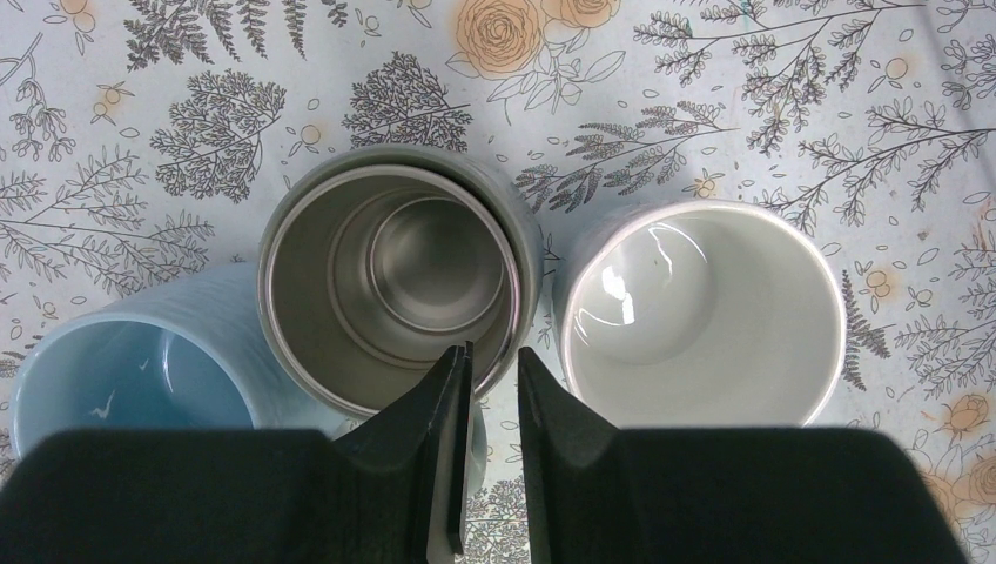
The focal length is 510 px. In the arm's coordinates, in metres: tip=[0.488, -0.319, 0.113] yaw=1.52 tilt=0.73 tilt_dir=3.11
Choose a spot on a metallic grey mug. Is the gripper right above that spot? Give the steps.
Metallic grey mug: at (392, 252)
Spot straight below the gripper: (494, 339)
Gap right in the picture ≈ -0.045 m
Gap up in the picture ≈ 0.024 m
Picture right, in the arm's axes = (cos(yaw), sin(yaw)) = (cos(1.52), sin(1.52)) = (0.051, 0.999)
Picture up, in the arm's axes = (-sin(yaw), cos(yaw)) = (-0.999, 0.051)
Move = gap right × picture right + gap up × picture up = -0.045 × (0.051, 0.999) + 0.024 × (-0.999, 0.051) = (-0.026, -0.044) m
Goal = tip + move = (0.488, -0.319) + (-0.026, -0.044) = (0.462, -0.363) m
Distance to move = √((-0.026)² + (-0.044)²) = 0.051 m
Lined up (within 0.02 m)? 0.051 ≥ 0.02, so no
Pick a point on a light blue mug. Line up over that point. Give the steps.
Light blue mug: at (129, 376)
Spot straight below the gripper: (494, 339)
Gap right in the picture ≈ -0.161 m
Gap up in the picture ≈ -0.030 m
Picture right, in the arm's axes = (cos(yaw), sin(yaw)) = (cos(1.52), sin(1.52)) = (0.051, 0.999)
Picture up, in the arm's axes = (-sin(yaw), cos(yaw)) = (-0.999, 0.051)
Move = gap right × picture right + gap up × picture up = -0.161 × (0.051, 0.999) + (-0.030) × (-0.999, 0.051) = (0.022, -0.162) m
Goal = tip + move = (0.488, -0.319) + (0.022, -0.162) = (0.510, -0.481) m
Distance to move = √(0.022² + (-0.162)²) = 0.163 m
Lined up to begin with (within 0.02 m)? 0.163 ≥ 0.02, so no
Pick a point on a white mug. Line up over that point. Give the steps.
White mug: at (705, 319)
Spot straight below the gripper: (494, 339)
Gap right in the picture ≈ 0.099 m
Gap up in the picture ≈ -0.009 m (measured in the arm's xy plane; from this camera angle, the point appears above the landing spot)
Picture right, in the arm's axes = (cos(yaw), sin(yaw)) = (cos(1.52), sin(1.52)) = (0.051, 0.999)
Picture up, in the arm's axes = (-sin(yaw), cos(yaw)) = (-0.999, 0.051)
Move = gap right × picture right + gap up × picture up = 0.099 × (0.051, 0.999) + (-0.009) × (-0.999, 0.051) = (0.014, 0.098) m
Goal = tip + move = (0.488, -0.319) + (0.014, 0.098) = (0.502, -0.221) m
Distance to move = √(0.014² + 0.098²) = 0.099 m
Lined up to begin with (within 0.02 m)? 0.099 ≥ 0.02, so no
